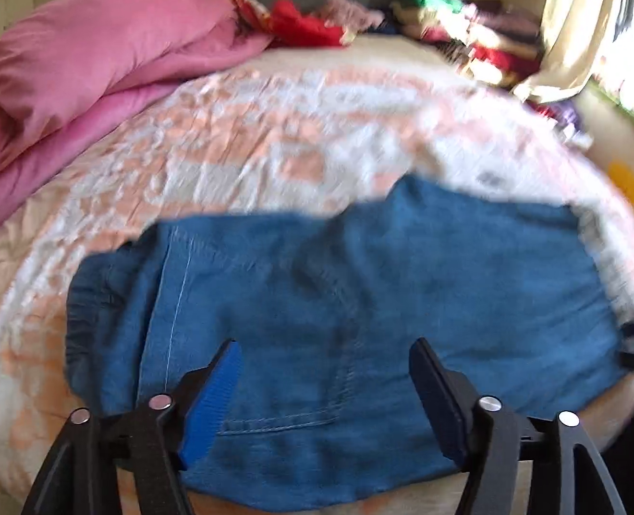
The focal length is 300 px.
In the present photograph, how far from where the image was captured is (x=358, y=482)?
115 millimetres

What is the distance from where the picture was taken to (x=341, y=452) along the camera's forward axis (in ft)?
0.412

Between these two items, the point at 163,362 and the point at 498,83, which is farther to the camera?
the point at 498,83

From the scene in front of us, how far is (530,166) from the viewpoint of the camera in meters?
0.357

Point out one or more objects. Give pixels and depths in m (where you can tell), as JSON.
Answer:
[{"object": "cream curtain", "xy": [564, 28]}, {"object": "peach-and-white bedspread", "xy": [252, 124], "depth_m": 0.350}, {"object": "rolled pink duvet", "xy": [84, 71]}]

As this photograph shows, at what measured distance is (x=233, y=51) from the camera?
654mm

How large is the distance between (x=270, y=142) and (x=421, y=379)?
0.984ft

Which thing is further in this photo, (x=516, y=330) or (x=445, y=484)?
(x=516, y=330)

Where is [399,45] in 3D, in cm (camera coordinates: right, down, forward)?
(37.6, -99.7, 108.8)

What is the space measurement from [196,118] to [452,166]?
345 mm

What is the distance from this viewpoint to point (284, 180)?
0.895 ft

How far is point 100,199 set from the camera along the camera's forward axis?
0.262 m

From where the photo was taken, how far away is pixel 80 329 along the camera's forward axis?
113mm

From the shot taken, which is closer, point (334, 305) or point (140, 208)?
point (334, 305)

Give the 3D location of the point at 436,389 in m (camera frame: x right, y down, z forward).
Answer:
(0.037, 0.040, 0.080)

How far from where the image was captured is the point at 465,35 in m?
1.163

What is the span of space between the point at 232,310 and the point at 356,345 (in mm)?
72

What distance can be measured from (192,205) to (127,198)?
0.286 feet
